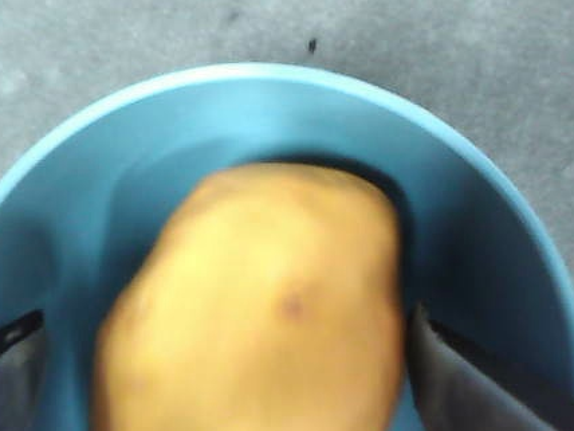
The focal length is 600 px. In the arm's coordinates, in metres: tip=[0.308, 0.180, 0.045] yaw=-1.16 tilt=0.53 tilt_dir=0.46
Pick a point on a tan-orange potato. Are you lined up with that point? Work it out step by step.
Tan-orange potato: at (250, 347)
Spot straight below the gripper: (227, 326)
Offset right in the image ≈ 0.005 m
Offset up in the image ≈ -0.002 m
Image right, in the arm's axes = (cos(yaw), sin(yaw)) = (cos(-1.16), sin(-1.16)) = (0.399, -0.917)
Image up, in the arm's axes = (-sin(yaw), cos(yaw)) = (0.917, 0.399)
Move = offset right × image right + offset up × image up = 0.005 × (0.399, -0.917) + (-0.002) × (0.917, 0.399) = (0.000, -0.005) m
New position = tip + move = (0.308, 0.180) + (0.000, -0.005) = (0.308, 0.175) m
Distance to move = √(0.000² + (-0.005)²) = 0.005 m
Lined up (within 0.02 m)? 0.005 < 0.02, so yes
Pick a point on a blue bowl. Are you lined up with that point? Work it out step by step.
Blue bowl: at (58, 200)
Spot straight below the gripper: (227, 326)
Offset right in the image ≈ -0.036 m
Offset up in the image ≈ 0.027 m
Image right, in the arm's axes = (cos(yaw), sin(yaw)) = (cos(-1.16), sin(-1.16)) = (0.399, -0.917)
Image up, in the arm's axes = (-sin(yaw), cos(yaw)) = (0.917, 0.399)
Move = offset right × image right + offset up × image up = -0.036 × (0.399, -0.917) + 0.027 × (0.917, 0.399) = (0.010, 0.044) m
New position = tip + move = (0.308, 0.180) + (0.010, 0.044) = (0.318, 0.224) m
Distance to move = √(0.010² + 0.044²) = 0.045 m
Lined up (within 0.02 m)? 0.045 ≥ 0.02, so no
